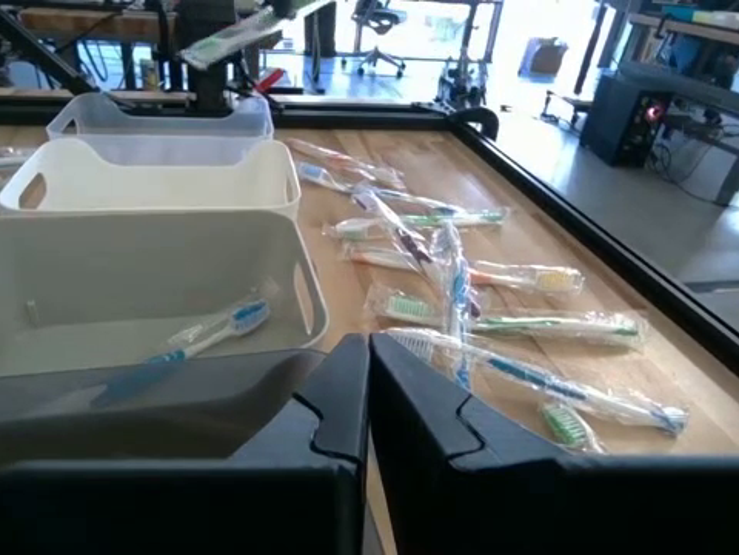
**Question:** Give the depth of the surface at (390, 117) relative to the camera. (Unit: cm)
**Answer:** 76.8 centimeters.

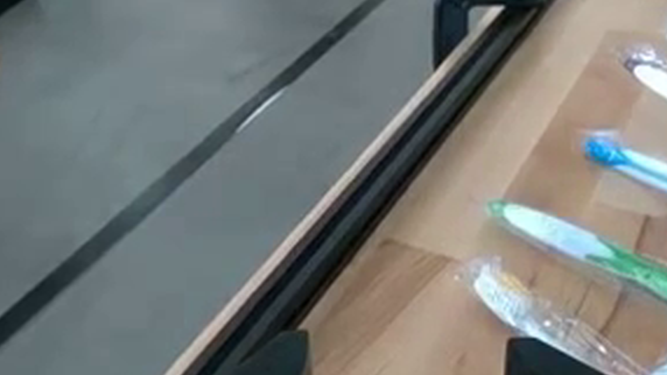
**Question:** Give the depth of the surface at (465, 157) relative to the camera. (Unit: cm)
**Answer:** 45.4 centimeters.

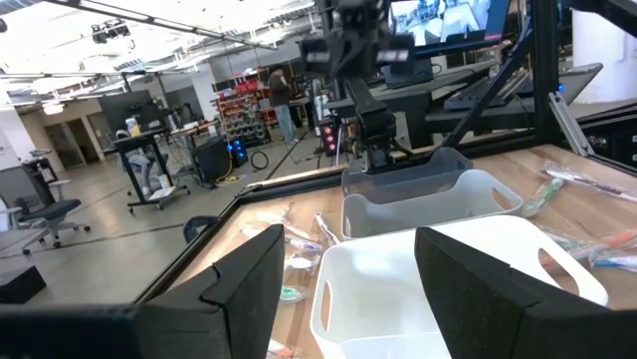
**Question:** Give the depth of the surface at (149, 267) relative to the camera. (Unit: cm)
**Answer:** 219.0 centimeters.

